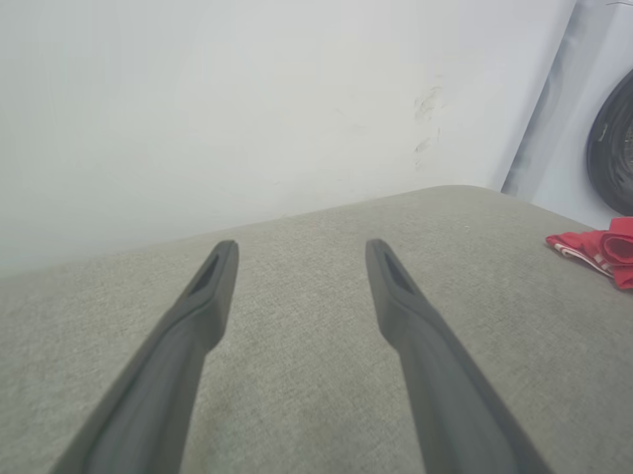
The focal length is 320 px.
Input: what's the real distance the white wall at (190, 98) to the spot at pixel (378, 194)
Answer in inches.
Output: 16.8 in
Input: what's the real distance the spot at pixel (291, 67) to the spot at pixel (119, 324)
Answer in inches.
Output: 16.1 in
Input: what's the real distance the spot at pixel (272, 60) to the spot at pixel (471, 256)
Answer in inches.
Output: 14.3 in
